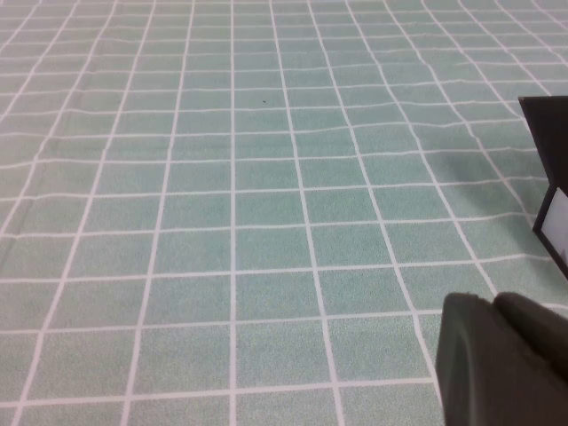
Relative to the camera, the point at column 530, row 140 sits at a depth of 0.41 metres.
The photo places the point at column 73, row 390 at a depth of 0.25 metres.
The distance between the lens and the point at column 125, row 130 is 0.43 metres.
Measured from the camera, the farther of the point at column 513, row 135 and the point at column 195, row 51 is the point at column 195, row 51.
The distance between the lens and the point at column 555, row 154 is 0.31 metres.
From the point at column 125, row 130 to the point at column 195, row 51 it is 0.16 metres.
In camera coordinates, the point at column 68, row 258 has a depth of 0.31 metres.
